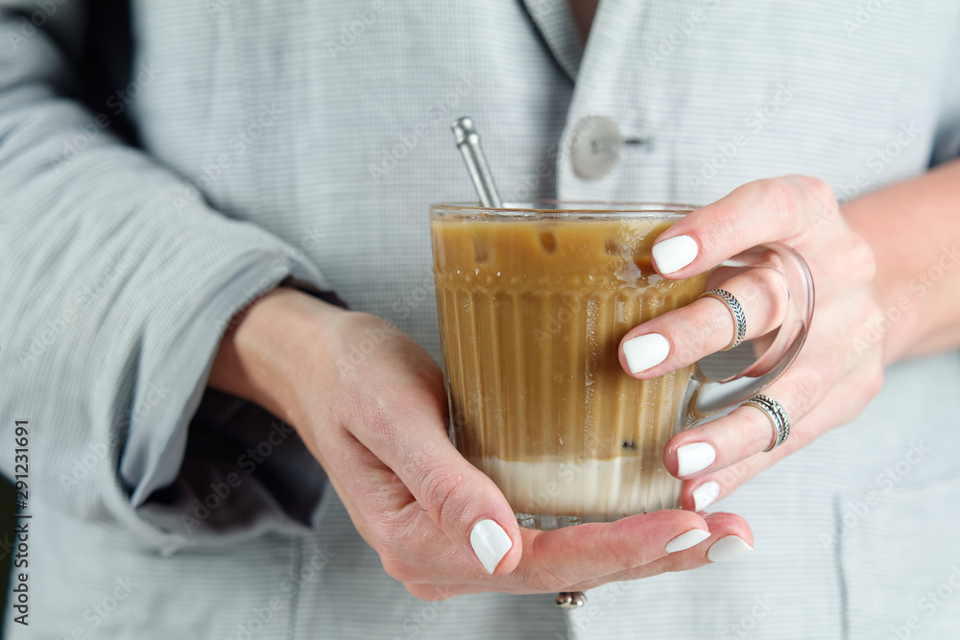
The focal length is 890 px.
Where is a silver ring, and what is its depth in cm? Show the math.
Position in the image: (733, 313)
Opposite edges: (720, 289), (741, 342)
Apparent size = √((741 - 720)² + (342 - 289)²) = 57 px
Actual size ≈ 1.7 cm
Distance from the camera = focal length · actual size / apparent size = 890 · 1.7 / 57 = 26.5 cm
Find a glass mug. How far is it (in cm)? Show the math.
Position in the image: (568, 351)
Opposite edges: (433, 207), (681, 484)
Apparent size = √((681 - 433)² + (484 - 207)²) = 372 px
Actual size ≈ 11.3 cm
Distance from the camera = focal length · actual size / apparent size = 890 · 11.3 / 372 = 27.0 cm
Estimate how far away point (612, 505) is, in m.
0.282
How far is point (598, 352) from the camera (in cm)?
26.3
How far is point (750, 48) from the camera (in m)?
0.356
